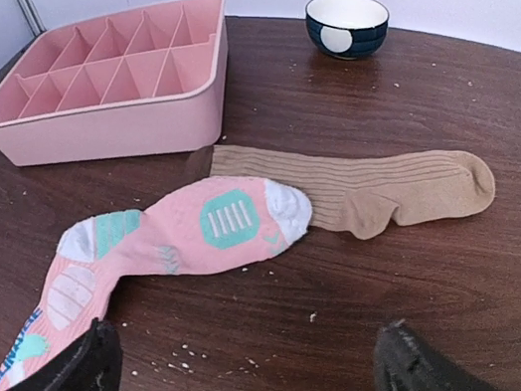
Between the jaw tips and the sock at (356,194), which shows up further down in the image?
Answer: The jaw tips are further down in the image.
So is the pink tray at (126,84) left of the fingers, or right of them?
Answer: Pretty sure it's left.
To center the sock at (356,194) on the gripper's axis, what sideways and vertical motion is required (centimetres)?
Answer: Move the gripper 10.0 cm right and 5.4 cm down.
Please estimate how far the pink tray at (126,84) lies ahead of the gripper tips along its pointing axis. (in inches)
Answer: Looks like 12.9 in.
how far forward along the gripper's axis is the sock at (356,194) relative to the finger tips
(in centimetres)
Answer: Roughly 18.9 cm.
